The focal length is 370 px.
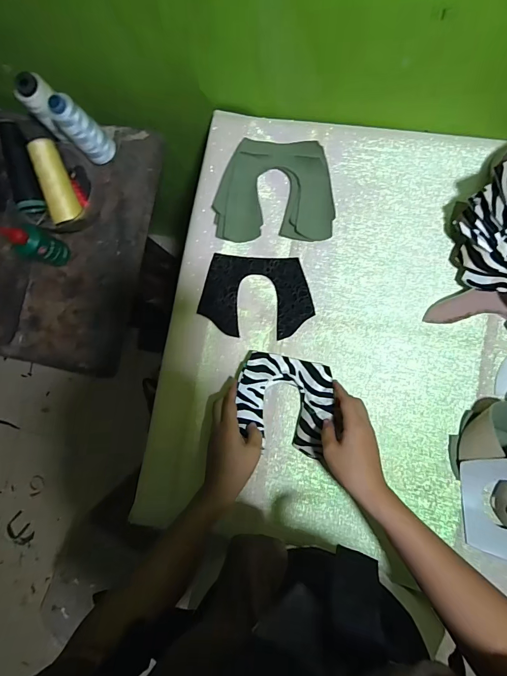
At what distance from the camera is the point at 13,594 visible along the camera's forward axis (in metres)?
1.270

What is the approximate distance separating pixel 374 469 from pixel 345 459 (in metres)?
0.040

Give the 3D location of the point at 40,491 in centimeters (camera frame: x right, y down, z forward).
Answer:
(-76.2, 54.9, 131.0)

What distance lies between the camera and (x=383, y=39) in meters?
0.384

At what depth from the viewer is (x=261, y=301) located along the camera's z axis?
1.725 ft

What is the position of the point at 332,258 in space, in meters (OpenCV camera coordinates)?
(0.111, -0.113, 0.517)

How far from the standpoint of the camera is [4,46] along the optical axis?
1.721 feet

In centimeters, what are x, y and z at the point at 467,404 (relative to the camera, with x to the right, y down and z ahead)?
(28.0, 8.6, 47.8)

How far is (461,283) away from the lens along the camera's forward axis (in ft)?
1.574

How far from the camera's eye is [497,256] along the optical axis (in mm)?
449

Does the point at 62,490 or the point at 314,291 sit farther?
the point at 62,490

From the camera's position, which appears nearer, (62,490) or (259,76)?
(259,76)

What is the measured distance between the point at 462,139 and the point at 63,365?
657 mm

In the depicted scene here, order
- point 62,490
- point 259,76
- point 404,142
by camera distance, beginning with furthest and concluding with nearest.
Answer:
point 62,490, point 404,142, point 259,76

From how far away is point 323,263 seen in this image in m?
0.520

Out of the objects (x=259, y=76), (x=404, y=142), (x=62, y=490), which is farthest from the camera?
(x=62, y=490)

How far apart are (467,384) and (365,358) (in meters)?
0.133

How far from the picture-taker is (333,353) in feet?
1.675

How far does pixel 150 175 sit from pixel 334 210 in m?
0.286

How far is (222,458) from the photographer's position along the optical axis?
0.439 meters

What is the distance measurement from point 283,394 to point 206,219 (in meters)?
0.275

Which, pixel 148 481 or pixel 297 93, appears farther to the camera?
pixel 148 481

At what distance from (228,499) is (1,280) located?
0.476 meters
